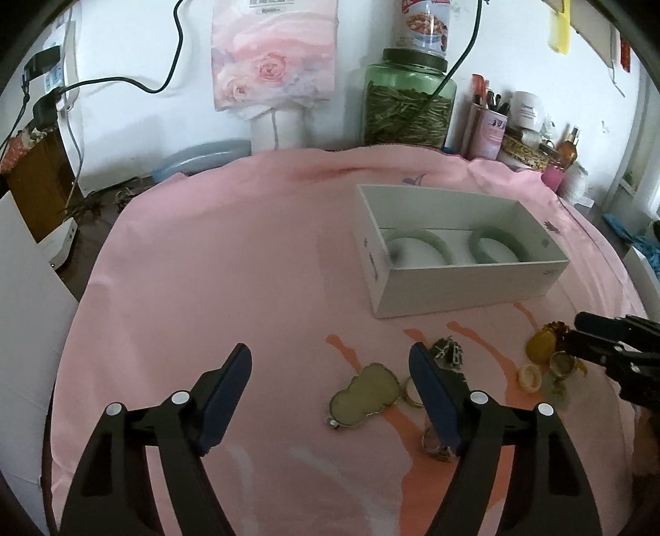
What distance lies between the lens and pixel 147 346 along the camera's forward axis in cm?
13.6

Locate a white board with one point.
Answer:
(25, 330)

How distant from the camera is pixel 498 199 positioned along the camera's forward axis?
207 mm

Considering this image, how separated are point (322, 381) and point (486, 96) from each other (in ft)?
1.485

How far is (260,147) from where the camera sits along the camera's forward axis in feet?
0.873

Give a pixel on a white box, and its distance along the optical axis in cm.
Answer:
(470, 285), 14.9 cm

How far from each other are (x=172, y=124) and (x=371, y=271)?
1.232ft

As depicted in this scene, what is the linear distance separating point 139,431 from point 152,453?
3.04 inches

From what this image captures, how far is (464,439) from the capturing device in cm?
5.5

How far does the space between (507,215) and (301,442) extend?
0.913ft

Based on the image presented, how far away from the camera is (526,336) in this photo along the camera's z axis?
0.155m

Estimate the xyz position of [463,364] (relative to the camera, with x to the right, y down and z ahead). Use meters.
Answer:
(0.086, 0.055, 0.143)

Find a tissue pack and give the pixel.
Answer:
[272,54]

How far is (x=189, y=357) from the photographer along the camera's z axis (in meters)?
0.136

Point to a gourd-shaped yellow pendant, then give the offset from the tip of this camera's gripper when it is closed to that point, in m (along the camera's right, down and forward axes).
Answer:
(365, 392), offset (0.020, 0.028, 0.000)

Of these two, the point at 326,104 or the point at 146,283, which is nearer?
the point at 146,283

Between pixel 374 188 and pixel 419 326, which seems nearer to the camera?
pixel 419 326

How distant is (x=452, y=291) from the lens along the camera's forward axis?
0.495 feet

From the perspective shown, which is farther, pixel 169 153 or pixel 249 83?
pixel 169 153

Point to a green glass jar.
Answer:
[408, 103]

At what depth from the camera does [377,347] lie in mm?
150

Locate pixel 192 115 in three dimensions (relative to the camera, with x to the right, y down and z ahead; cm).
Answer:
(-20.6, -24.7, 27.9)
